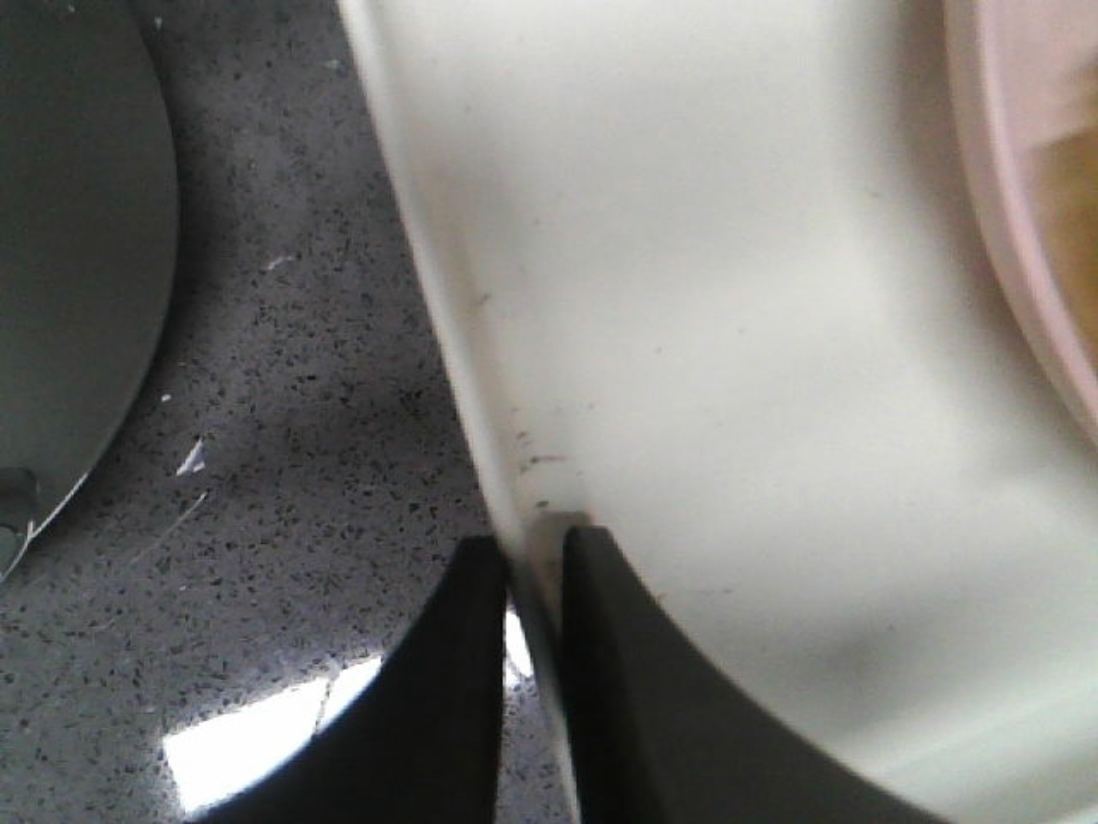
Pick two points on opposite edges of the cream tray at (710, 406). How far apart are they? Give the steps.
Actual size ≈ 8.3 cm
Opposite edges: (479, 474), (1009, 319)
Size in pixels = √((1009 − 479)² + (474 − 319)²) = 552 px
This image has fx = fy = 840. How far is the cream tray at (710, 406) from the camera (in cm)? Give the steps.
Depth = focal length × actual size ÷ size in pixels = 840 × 8.3 ÷ 552 = 12.6 cm
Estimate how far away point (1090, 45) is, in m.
0.128
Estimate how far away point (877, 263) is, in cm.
12.4
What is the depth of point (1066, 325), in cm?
11.8
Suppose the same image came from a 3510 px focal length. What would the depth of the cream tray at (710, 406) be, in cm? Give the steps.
Depth = focal length × actual size ÷ size in pixels = 3510 × 8.3 ÷ 552 = 52.8 cm
